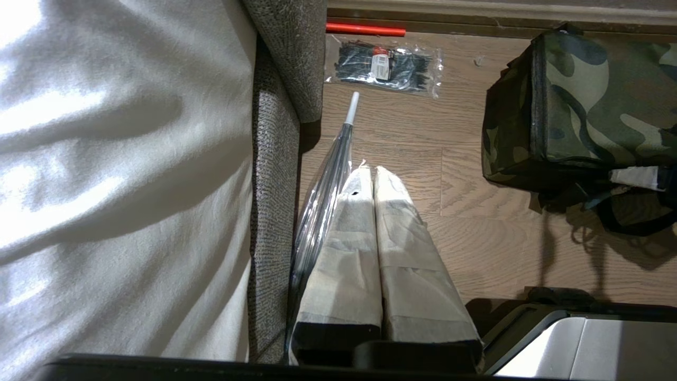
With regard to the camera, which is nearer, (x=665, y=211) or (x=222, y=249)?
(x=222, y=249)

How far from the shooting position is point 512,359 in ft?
1.214

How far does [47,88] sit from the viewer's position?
4.40 inches

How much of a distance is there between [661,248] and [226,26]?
815 millimetres

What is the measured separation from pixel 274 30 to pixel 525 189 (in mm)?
556

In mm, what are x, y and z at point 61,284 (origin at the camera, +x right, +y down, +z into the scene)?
(-95, 29, 117)

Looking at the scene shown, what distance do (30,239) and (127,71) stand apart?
75mm

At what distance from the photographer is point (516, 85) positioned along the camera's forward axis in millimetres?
542

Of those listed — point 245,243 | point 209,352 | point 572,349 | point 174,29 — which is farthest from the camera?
point 572,349

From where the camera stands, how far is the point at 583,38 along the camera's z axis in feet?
1.616

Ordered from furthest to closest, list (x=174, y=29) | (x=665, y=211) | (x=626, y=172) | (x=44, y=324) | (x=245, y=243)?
(x=665, y=211) → (x=626, y=172) → (x=245, y=243) → (x=174, y=29) → (x=44, y=324)

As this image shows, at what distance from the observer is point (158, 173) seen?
16.1 centimetres

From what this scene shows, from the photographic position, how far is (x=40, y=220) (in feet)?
0.362

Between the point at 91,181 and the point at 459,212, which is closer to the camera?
the point at 91,181

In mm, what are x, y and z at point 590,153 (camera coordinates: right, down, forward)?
(362, -64, 480)

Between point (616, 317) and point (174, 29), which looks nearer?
point (174, 29)

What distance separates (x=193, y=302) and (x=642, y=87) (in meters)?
0.635

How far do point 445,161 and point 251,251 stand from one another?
0.466 metres

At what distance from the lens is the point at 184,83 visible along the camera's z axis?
18.9 centimetres

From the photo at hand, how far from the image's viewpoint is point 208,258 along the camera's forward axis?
0.217m

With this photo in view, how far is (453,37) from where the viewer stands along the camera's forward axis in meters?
0.690

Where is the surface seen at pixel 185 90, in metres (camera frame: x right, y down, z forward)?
(-0.085, -0.061, 0.191)

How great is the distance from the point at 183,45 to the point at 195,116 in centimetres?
3.9
